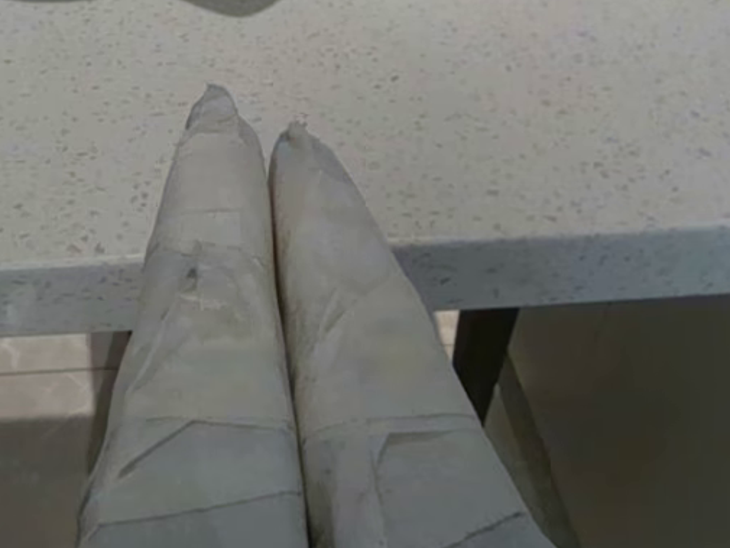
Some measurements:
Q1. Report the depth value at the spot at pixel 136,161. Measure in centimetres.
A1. 33.1 centimetres

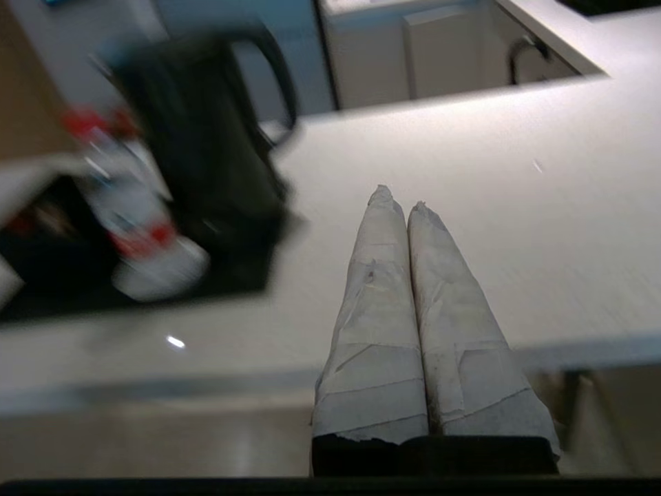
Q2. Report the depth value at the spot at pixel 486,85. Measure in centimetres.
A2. 181.7 centimetres

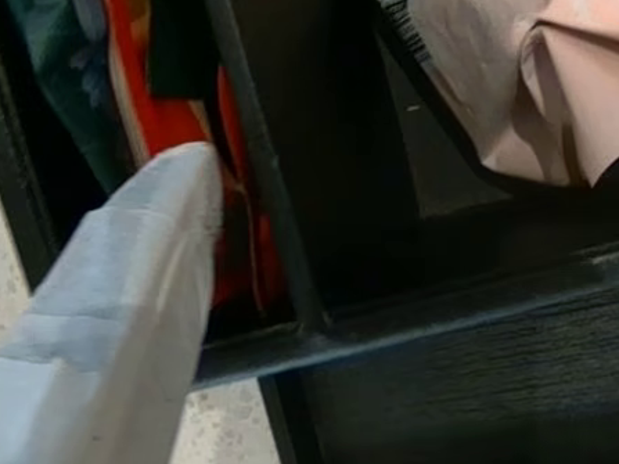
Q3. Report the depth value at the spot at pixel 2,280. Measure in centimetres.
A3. 26.1 centimetres

